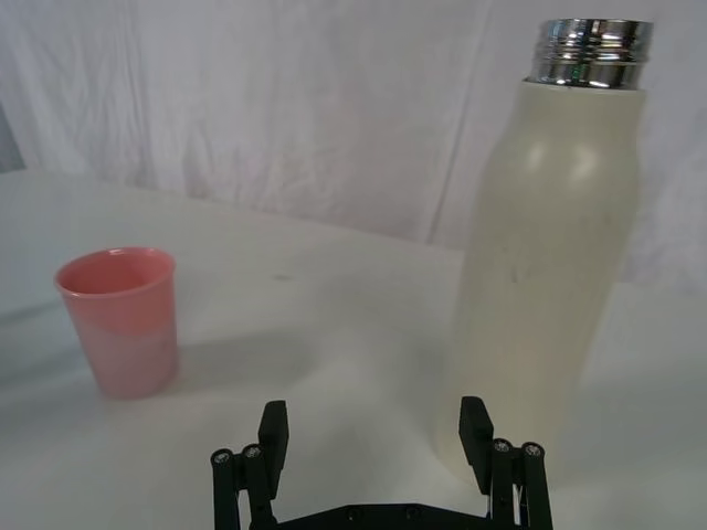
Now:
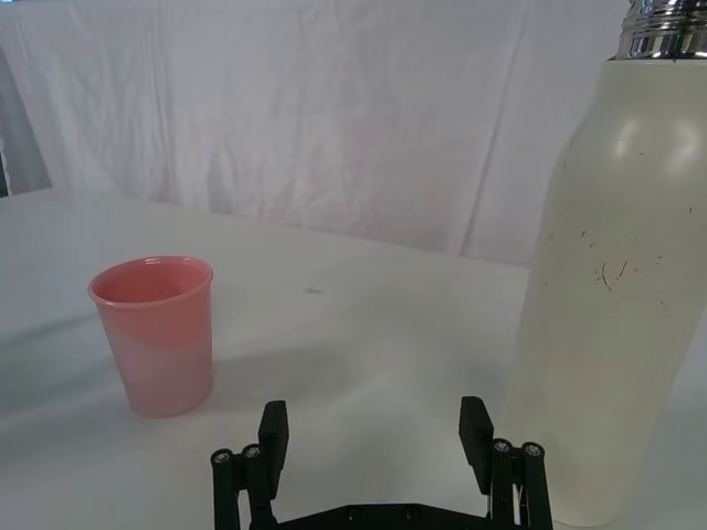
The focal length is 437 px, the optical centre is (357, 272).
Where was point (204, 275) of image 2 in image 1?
[167, 266]
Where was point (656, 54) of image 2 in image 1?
[560, 81]
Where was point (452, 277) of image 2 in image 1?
[417, 265]
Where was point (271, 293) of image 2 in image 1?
[240, 279]
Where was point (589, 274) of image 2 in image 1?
[505, 274]
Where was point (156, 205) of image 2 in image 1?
[131, 189]
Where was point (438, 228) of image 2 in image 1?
[408, 215]
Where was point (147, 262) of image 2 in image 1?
[111, 253]
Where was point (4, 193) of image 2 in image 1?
out of view
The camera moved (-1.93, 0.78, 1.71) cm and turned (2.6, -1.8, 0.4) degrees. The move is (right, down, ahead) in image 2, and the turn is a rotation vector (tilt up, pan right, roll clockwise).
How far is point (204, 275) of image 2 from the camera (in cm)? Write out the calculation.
Same point in image 1: (167, 266)
Lens distortion: small
Corrected for the turn = (167, 266) rotated by (-2.6, 1.8, -0.4) degrees = (183, 287)
Disparity in x = 183 - 204 = -21 px
Pixels from centre = 183 - 357 = -174 px
Depth = (focal length · move right - pixels from centre · move ahead) / disparity = (437 · (-1.93) - (-174) · 1.71) / (-21) = (-843.41 - (-297.54)) / (-21) = -545.87 / (-21) = 26.0 cm
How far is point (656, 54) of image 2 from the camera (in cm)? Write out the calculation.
Same point in image 1: (560, 81)
Lens distortion: small
Corrected for the turn = (560, 81) rotated by (-2.6, 1.8, -0.4) degrees = (572, 100)
Disparity in x = 572 - 656 = -84 px
Pixels from centre = 572 - 357 = 215 px
Depth = (focal length · move right - pixels from centre · move ahead) / disparity = (437 · (-1.93) - 215 · 1.71) / (-84) = (-843.41 - 367.65) / (-84) = -1211.06 / (-84) = 14.4 cm
